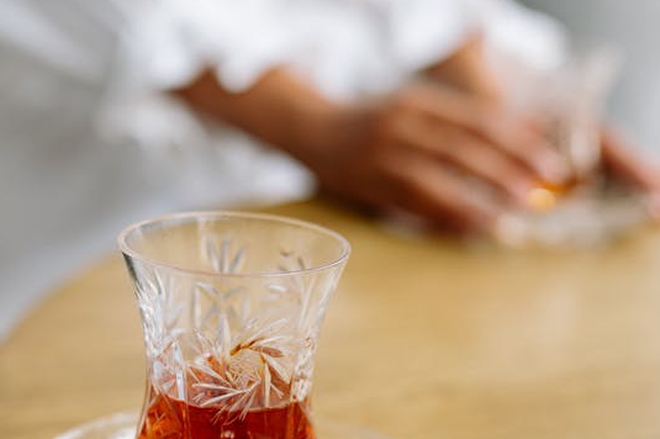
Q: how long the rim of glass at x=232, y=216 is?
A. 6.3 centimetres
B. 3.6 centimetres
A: A.
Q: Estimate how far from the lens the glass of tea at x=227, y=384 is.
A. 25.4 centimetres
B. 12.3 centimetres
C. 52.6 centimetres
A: C.
